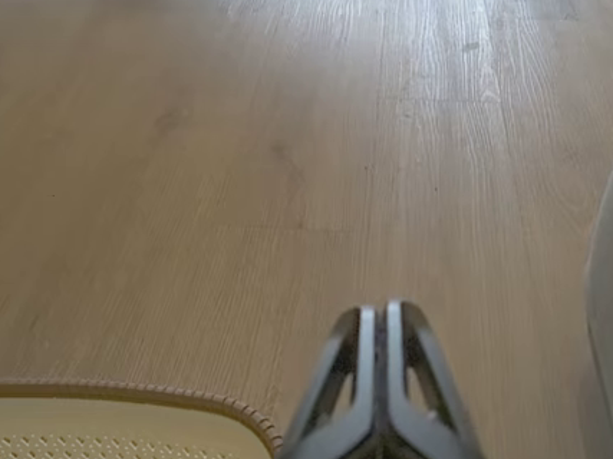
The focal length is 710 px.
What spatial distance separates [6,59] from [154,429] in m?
0.888

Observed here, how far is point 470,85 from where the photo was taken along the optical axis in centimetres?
105.1

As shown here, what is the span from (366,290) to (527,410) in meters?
0.204

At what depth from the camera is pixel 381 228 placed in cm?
81.8

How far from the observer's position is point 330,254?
79.2cm

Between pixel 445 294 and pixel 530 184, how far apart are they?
223 mm

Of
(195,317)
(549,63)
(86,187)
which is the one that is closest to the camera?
(195,317)

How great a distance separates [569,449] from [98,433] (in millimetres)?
377

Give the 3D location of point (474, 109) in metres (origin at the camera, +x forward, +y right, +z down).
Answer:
(0.995, 0.240, -0.170)

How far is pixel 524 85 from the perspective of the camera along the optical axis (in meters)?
1.042

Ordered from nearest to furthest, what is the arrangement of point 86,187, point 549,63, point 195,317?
1. point 195,317
2. point 86,187
3. point 549,63

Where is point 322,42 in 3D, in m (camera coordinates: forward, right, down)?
(1.171, 0.028, -0.308)

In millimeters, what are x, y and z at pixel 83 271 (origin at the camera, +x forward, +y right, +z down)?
(797, -237, 46)

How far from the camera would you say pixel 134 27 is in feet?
4.060

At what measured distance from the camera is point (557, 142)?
3.047ft

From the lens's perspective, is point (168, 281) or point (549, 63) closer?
point (168, 281)

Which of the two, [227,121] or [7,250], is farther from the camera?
[227,121]

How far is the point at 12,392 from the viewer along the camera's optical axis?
0.476 m

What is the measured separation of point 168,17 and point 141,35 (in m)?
0.074

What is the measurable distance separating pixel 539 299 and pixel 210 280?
0.345 metres

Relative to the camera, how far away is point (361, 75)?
108.5 centimetres

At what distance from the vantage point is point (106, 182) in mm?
913
